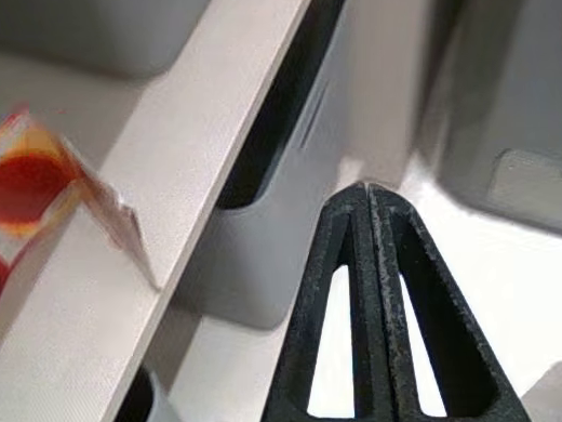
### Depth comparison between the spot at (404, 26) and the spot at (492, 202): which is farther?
the spot at (492, 202)

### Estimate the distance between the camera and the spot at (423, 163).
91.4 centimetres

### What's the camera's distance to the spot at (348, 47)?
68.2 centimetres

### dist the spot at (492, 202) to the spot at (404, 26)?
28.1 centimetres

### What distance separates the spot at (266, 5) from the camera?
49.0 centimetres

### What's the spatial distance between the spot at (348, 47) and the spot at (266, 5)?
20.7 centimetres

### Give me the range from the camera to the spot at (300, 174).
64.3 centimetres

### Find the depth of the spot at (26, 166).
36.2 centimetres

